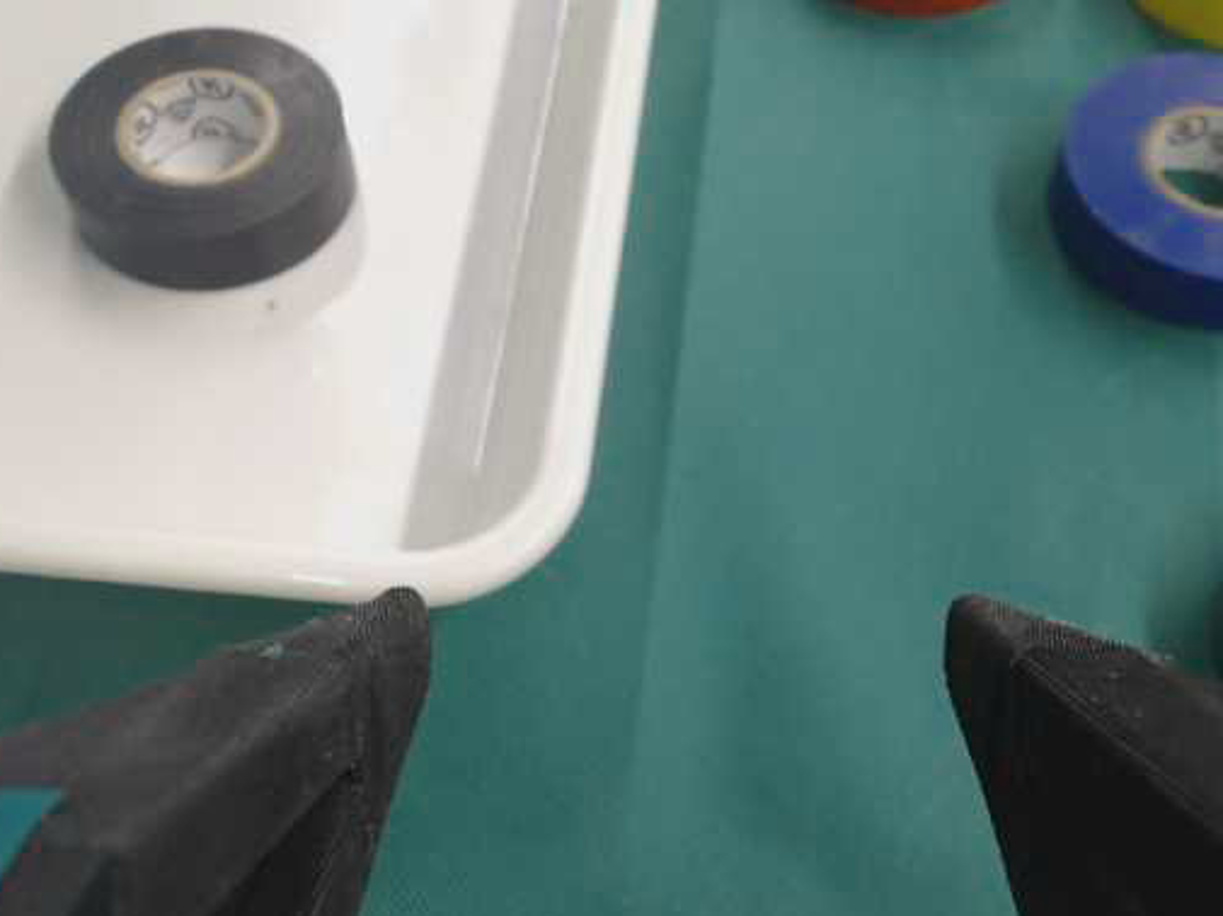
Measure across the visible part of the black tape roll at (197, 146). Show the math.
Actual size ≈ 6.4 cm
Opposite edges: (64, 187), (344, 131)
Size in the image = √((344 - 64)² + (187 - 131)²) = 286 px
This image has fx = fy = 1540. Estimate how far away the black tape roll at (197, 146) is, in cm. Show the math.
Distance from the camera = focal length × actual size / size in the image = 1540 × 6.4 / 286 = 34.5 cm
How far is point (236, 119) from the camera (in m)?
0.370
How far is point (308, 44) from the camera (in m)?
0.399
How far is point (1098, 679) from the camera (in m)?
0.127
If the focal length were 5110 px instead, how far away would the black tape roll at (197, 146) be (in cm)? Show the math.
Distance from the camera = focal length × actual size / size in the image = 5110 × 6.4 / 286 = 114.3 cm
